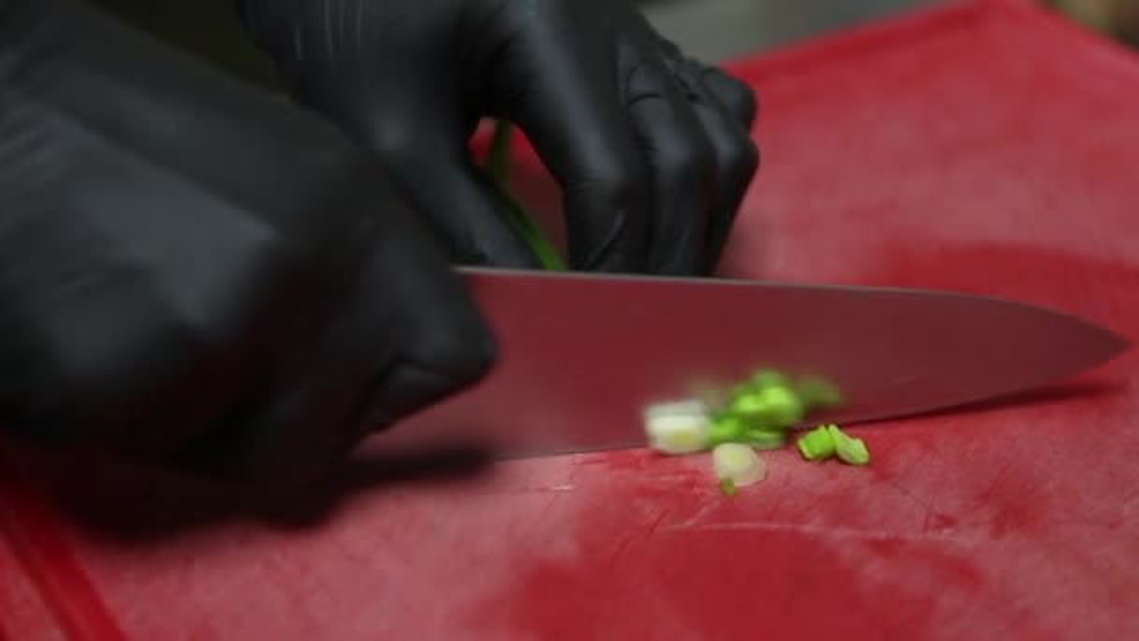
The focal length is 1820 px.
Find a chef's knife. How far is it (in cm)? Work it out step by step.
Position in the image: (731, 338)
Endpoints: (388, 433), (1119, 338)
Span in pixels = √((1119 - 388)² + (433 - 338)²) = 737 px
Actual span ≈ 19.5 cm
Depth = focal length × actual span / span in pixels = 1820 × 19.5 / 737 = 48.2 cm
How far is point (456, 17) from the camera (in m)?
0.50
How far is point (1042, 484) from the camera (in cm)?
48.5
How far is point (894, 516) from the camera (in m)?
0.47
